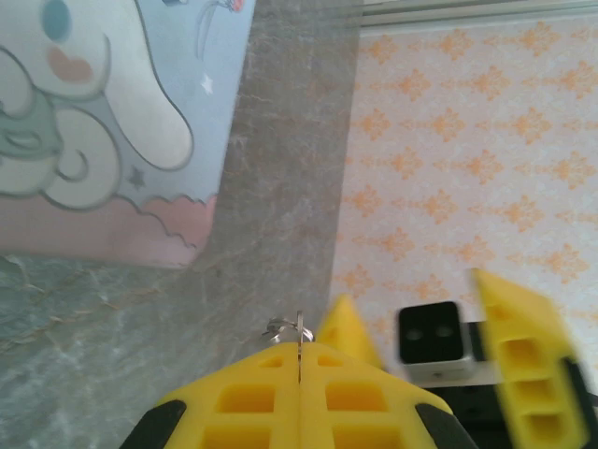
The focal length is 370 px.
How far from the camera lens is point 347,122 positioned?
0.604 m

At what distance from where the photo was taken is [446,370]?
19.3 cm

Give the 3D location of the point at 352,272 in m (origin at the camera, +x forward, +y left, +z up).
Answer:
(0.654, -0.104, -0.084)

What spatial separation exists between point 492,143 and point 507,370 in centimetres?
56.7

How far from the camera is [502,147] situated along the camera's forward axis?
0.592 m

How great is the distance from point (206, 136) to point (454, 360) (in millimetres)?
167

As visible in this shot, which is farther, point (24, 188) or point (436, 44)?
point (436, 44)

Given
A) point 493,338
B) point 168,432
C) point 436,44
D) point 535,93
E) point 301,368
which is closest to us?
point 168,432

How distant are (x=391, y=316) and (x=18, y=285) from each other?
57.1 cm

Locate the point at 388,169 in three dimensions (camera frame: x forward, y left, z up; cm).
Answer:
(65.1, -16.6, 9.9)

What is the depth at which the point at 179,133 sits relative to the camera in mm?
107

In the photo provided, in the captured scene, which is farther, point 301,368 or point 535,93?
point 535,93

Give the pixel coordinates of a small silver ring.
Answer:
(283, 326)

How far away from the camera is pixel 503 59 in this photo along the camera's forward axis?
0.603 metres

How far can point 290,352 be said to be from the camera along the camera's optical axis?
0.085m

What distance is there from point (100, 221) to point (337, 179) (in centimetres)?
51.4

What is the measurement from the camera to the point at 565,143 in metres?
0.562

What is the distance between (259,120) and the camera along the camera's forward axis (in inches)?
12.31
